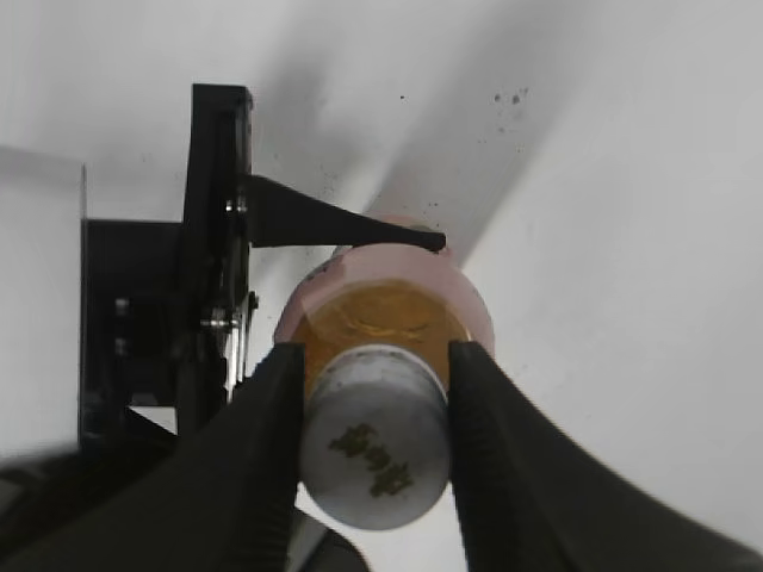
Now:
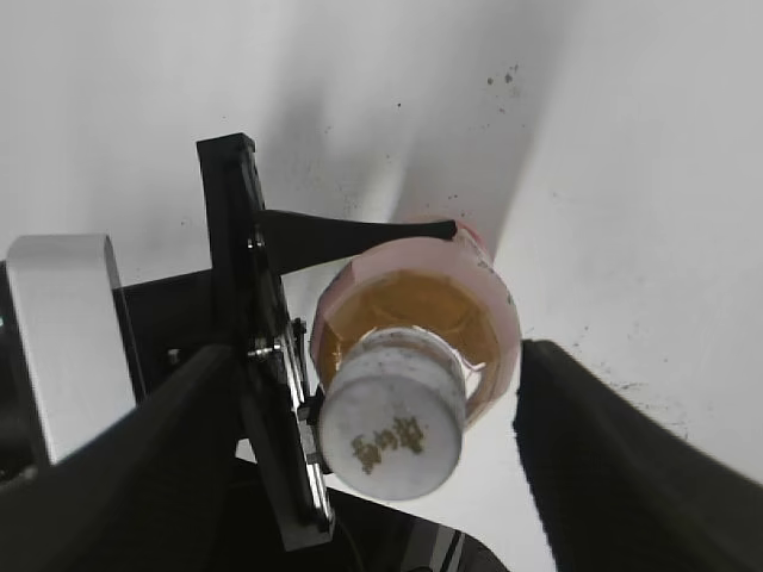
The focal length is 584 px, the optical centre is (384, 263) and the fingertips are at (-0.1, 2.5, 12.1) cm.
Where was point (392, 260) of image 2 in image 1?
[386, 265]
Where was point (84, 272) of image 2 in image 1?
[54, 202]
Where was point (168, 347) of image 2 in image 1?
[117, 296]
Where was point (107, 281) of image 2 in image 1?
[79, 218]
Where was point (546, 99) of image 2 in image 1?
[546, 129]
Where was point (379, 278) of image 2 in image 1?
[373, 283]
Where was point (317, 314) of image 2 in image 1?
[292, 300]
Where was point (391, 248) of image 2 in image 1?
[385, 251]
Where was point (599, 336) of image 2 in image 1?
[539, 375]
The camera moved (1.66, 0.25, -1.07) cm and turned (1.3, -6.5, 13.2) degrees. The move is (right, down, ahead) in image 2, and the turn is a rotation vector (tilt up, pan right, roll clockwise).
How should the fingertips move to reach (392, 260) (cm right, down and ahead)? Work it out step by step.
Same point in image 1: (386, 265)
Lens distortion: small
Corrected for the turn = (386, 265) rotated by (-1.3, 6.5, -13.2) degrees = (454, 270)
Parallax in x = 454 - 392 = 62 px
Pixels from centre = 454 - 384 = 70 px
Depth = (focal length × move right - pixels from centre × move ahead) / parallax = (584 × 1.66 - 70 × (-1.07)) / 62 = (969.44 - (-74.9)) / 62 = 1044.34 / 62 = 16.8 cm
Right of the camera = (x - centre x) × depth / focal length = (392 - 384) × 16.8 / 584 = 0.2 cm
Down from the camera = (y - centre y) × depth / focal length = (260 - 263) × 16.8 / 584 = -0.1 cm
From the fingertips = (right, down, depth) - fingertips = (0.2, -0.1, 16.8) - (-0.1, 2.5, 12.1) = (0.3, -2.6, 4.7) cm
Would the fingertips close on that exact spot? no
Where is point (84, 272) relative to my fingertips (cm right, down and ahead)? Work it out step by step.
Same point in image 1: (54, 202)
Lens distortion: small
Corrected for the turn = (54, 202) rotated by (-1.3, 6.5, -13.2) degrees = (133, 284)
Parallax in x = 133 - 84 = 49 px
Pixels from centre = 133 - 384 = -251 px
Depth = (focal length × move right - pixels from centre × move ahead) / parallax = (584 × 1.66 - (-251) × (-1.07)) / 49 = (969.44 - 268.57) / 49 = 700.87 / 49 = 14.3 cm
Right of the camera = (x - centre x) × depth / focal length = (84 - 384) × 14.3 / 584 = -7.3 cm
Down from the camera = (y - centre y) × depth / focal length = (272 - 263) × 14.3 / 584 = 0.2 cm
From the fingertips = (right, down, depth) - fingertips = (-7.3, 0.2, 14.3) - (-0.1, 2.5, 12.1) = (-7.2, -2.3, 2.2) cm
Would the fingertips close on that exact spot? no
